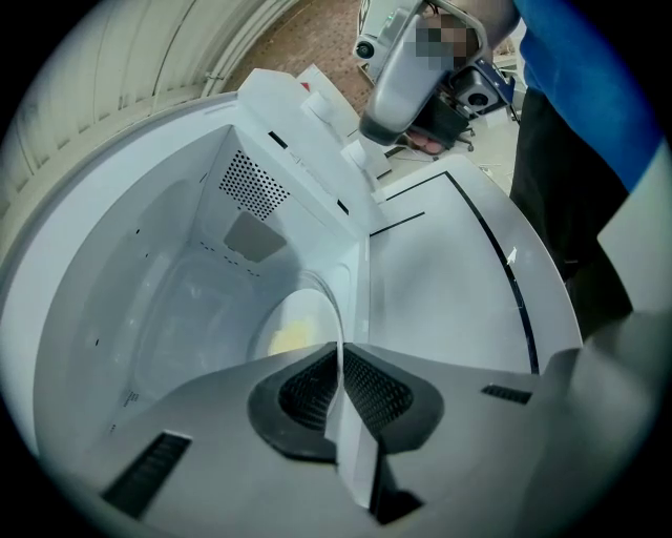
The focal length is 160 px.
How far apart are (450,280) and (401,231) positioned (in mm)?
103

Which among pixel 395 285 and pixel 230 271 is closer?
pixel 395 285

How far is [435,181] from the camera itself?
0.739 ft

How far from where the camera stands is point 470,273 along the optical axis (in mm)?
137

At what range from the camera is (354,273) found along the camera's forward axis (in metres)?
0.175

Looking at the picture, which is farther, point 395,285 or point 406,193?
point 406,193

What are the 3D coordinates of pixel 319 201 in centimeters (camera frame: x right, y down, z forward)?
(-1.7, -6.6, 15.1)

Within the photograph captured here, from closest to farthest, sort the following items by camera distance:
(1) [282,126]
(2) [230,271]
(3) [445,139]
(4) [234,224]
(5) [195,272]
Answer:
(3) [445,139] < (1) [282,126] < (4) [234,224] < (5) [195,272] < (2) [230,271]

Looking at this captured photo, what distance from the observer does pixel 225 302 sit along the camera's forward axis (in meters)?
0.273

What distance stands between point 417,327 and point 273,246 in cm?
21.0

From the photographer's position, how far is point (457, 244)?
0.161 m

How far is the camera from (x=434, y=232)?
188mm

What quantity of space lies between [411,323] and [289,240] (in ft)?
0.585

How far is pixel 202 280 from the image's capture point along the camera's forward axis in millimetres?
248

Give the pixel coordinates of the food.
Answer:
(288,337)

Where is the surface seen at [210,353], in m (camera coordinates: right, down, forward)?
(-0.232, 0.160, 0.224)

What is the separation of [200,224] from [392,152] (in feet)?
8.616

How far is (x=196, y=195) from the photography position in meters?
0.140
